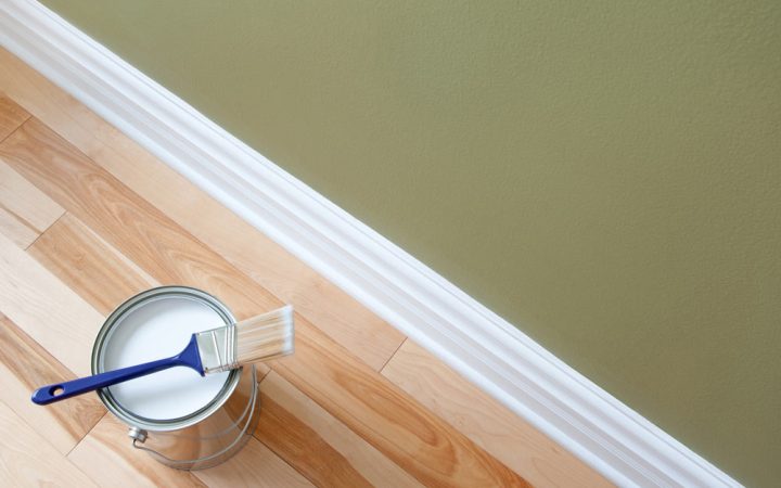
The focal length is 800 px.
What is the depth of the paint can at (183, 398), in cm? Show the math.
Edge pixels: (177, 286), (177, 469)
True size parallel to the image plane ≈ 24.0 cm
Apparent size = 469 − 286 = 183 px
Depth = focal length × true size / apparent size = 800 × 24.0 / 183 = 104.9 cm
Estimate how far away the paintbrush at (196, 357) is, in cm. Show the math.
Edge pixels: (37, 405), (293, 327)
True size parallel to the image plane ≈ 33.0 cm
Apparent size = √((293 − 37)² + (405 − 327)²) = 268 px
Depth = focal length × true size / apparent size = 800 × 33.0 / 268 = 98.5 cm
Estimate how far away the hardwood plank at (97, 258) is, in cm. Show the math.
Edge pixels: (46, 230), (129, 297)
True size parallel to the image plane ≈ 16.9 cm
Apparent size = √((129 − 46)² + (297 − 230)²) = 107 px
Depth = focal length × true size / apparent size = 800 × 16.9 / 107 = 126.4 cm
